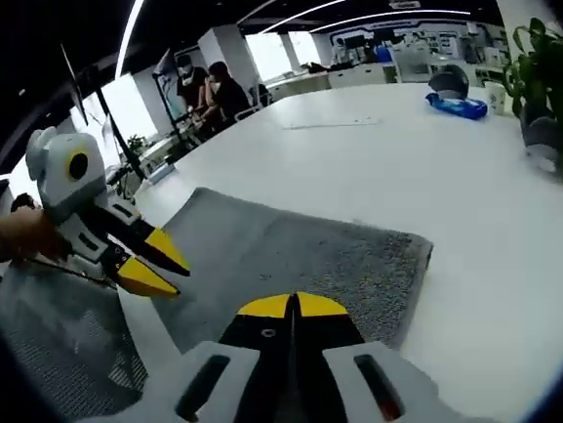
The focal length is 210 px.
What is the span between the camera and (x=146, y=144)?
2735 millimetres

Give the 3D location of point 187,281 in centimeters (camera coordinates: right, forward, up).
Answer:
(-10.7, 20.9, -8.1)

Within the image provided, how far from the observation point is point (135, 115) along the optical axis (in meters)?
3.288

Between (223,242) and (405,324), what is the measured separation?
20.6cm

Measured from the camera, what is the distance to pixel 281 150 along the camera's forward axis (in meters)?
0.433

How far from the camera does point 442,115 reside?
0.333 meters

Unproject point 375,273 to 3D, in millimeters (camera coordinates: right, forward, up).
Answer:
(69, 137, -46)

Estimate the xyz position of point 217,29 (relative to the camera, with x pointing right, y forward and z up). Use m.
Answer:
(-1.422, 2.955, 3.839)

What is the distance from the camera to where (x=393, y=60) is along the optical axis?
6.537 feet

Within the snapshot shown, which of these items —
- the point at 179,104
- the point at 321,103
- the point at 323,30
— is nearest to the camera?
the point at 321,103

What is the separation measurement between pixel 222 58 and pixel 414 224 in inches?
184.78

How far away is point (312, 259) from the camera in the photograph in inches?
6.85

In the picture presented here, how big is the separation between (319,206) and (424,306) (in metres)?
0.166

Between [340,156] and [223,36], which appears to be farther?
[223,36]

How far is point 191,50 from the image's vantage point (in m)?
3.538

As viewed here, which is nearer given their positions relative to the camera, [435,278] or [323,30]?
[435,278]

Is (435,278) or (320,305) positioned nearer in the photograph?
(320,305)

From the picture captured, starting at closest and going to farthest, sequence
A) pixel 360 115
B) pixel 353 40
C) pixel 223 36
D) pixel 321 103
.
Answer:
1. pixel 360 115
2. pixel 321 103
3. pixel 223 36
4. pixel 353 40

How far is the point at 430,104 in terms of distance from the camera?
15.48 inches

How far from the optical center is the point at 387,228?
0.607 ft

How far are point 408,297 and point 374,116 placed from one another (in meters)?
0.453

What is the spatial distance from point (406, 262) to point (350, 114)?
477 millimetres

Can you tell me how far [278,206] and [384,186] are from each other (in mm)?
142
